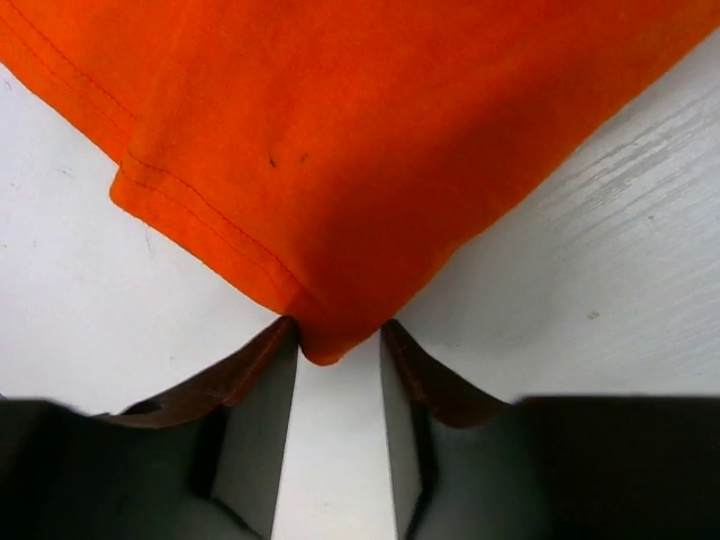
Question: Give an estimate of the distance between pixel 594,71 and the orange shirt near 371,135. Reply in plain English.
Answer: They're about 5.0 centimetres apart.

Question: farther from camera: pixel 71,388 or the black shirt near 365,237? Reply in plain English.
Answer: The camera can't see the black shirt from here.

